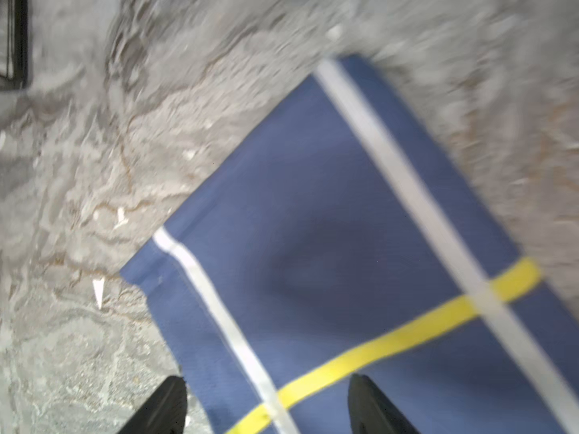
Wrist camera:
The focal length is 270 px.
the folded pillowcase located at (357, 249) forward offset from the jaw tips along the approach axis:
2 inches.
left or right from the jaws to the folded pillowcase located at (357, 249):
Right.
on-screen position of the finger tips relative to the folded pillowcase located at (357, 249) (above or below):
Below.
